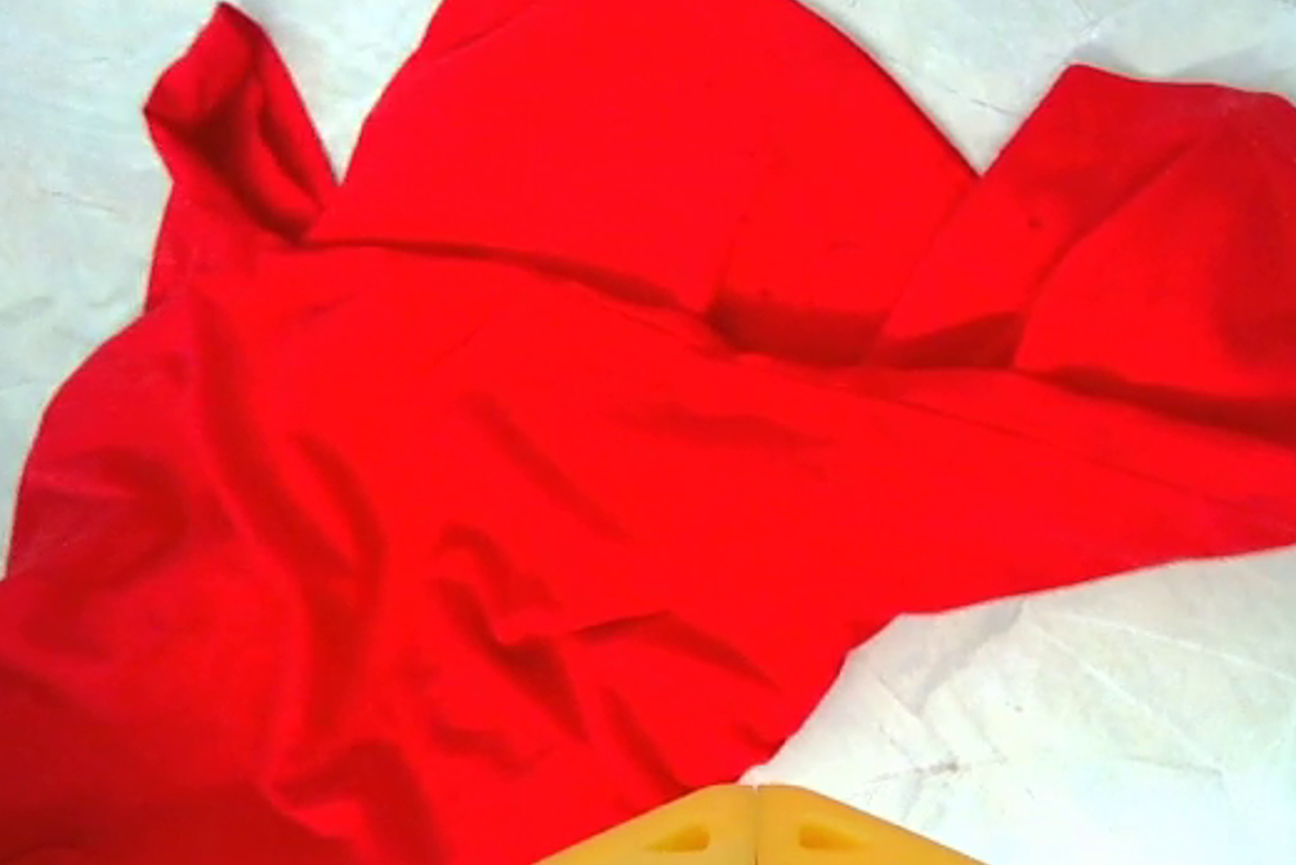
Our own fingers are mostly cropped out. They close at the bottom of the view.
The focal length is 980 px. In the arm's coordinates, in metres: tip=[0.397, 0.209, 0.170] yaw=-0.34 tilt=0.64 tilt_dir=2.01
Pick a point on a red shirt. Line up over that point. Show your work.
Red shirt: at (576, 467)
Going straight down, the gripper lands at: (1061, 601)
Error right in the image ≈ -0.137 m
Error up in the image ≈ 0.032 m
Image right, in the arm's axes = (cos(yaw), sin(yaw)) = (cos(-0.34), sin(-0.34)) = (0.943, -0.333)
Image up, in the arm's axes = (-sin(yaw), cos(yaw)) = (0.333, 0.943)
Move = error right × image right + error up × image up = -0.137 × (0.943, -0.333) + 0.032 × (0.333, 0.943) = (-0.119, 0.076) m
New position = tip + move = (0.397, 0.209) + (-0.119, 0.076) = (0.278, 0.285) m
Length of the move = √((-0.119)² + 0.076²) = 0.141 m
Lined up already (within 0.02 m)? 0.141 ≥ 0.02, so no
